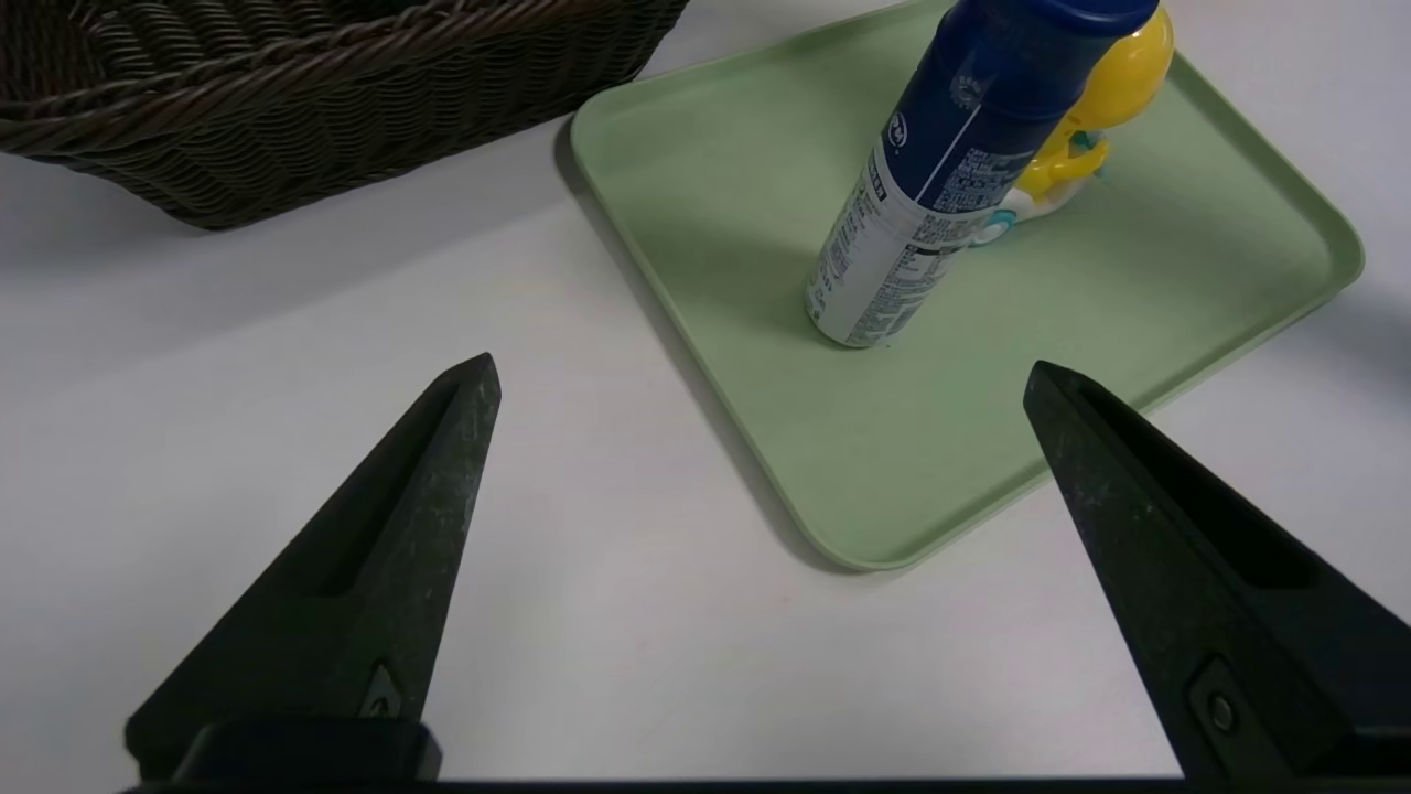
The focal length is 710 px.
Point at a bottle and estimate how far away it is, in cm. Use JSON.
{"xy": [1016, 51], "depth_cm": 18.4}
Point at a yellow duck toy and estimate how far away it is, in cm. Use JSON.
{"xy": [1124, 81], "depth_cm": 28.1}
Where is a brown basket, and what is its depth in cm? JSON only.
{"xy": [243, 106], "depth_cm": 22.4}
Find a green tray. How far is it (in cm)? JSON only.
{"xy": [1139, 285], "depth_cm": 37.1}
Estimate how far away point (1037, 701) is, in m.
0.277
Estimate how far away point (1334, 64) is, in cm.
48.0
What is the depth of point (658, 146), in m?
0.361
